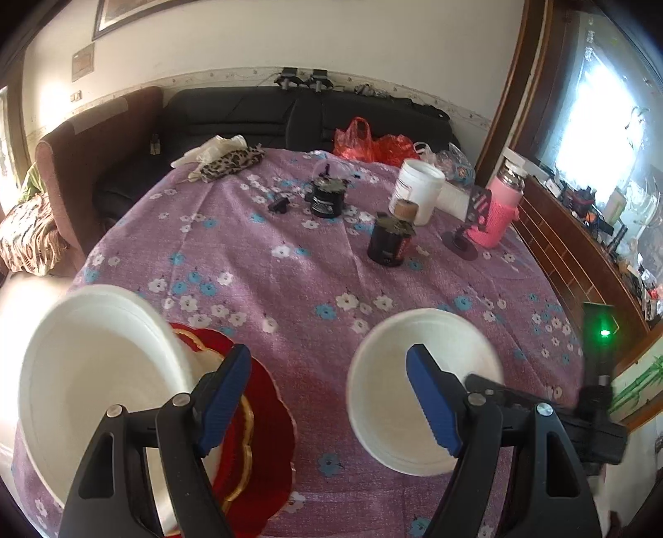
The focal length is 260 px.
est. distance the spot at pixel (267, 419) to the red plate seen at (265, 446) (centimetres): 2.2
est. distance the spot at pixel (189, 424) to the spot at pixel (382, 311) (centimetres): 27.0
the red plate seen at (265, 446) range from camera (centimetres): 14.6
the spot at pixel (189, 424) distance to camera (centimetres): 6.4
the spot at pixel (434, 222) distance from viewpoint (centimetres): 48.5
camera depth of the spot at pixel (275, 488) (centimetres): 12.8
